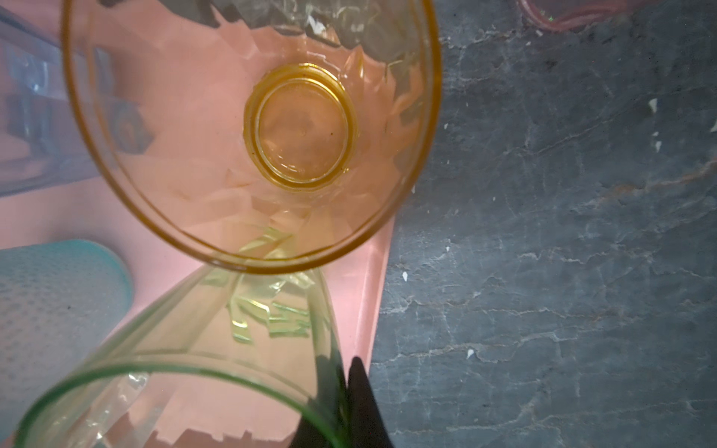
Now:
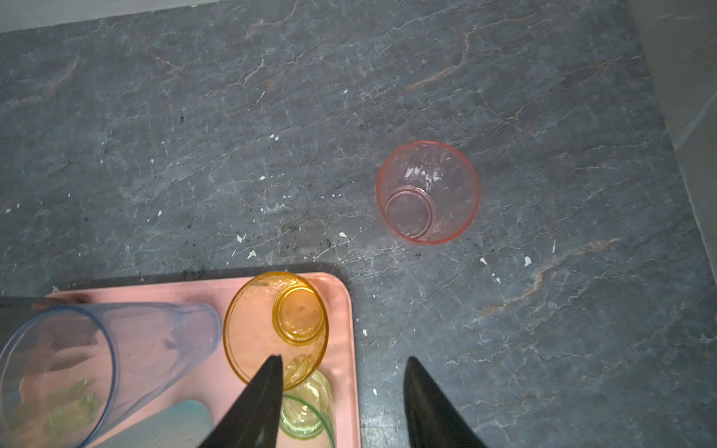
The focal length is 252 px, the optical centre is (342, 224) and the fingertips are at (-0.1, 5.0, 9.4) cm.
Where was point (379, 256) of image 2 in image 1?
[479, 47]
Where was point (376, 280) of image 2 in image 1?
[458, 96]
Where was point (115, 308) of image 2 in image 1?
out of view
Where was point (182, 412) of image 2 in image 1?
[64, 256]
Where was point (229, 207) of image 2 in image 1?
out of view
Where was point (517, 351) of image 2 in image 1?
[625, 257]
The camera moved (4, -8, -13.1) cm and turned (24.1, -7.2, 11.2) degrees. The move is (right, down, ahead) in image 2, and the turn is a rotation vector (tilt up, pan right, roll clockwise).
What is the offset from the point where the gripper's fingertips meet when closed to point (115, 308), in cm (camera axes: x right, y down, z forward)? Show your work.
In image 1: out of view, so can't triangulate
Estimated depth ≈ 17.6 cm
Right of the camera ≈ -15.9 cm
Down from the camera ≈ 5.5 cm
Offset = (right, down, depth) − fingertips = (-15.9, 5.5, 17.6) − (-0.1, 5.0, 9.4) = (-15.8, 0.5, 8.2) cm
Between the fingers? no
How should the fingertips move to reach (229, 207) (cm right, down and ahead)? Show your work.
In image 1: out of view, so can't triangulate
Estimated depth ≈ 31.4 cm
Right of the camera = (x − centre x) × depth ÷ focal length = (229 − 342) × 31.4 ÷ 252 = -14.1 cm
Down from the camera = (y − centre y) × depth ÷ focal length = (207 − 224) × 31.4 ÷ 252 = -2.1 cm
Offset = (right, down, depth) − fingertips = (-14.1, -2.1, 31.4) − (-0.1, 5.0, 9.4) = (-14.0, -7.1, 22.0) cm
Between the fingers? no
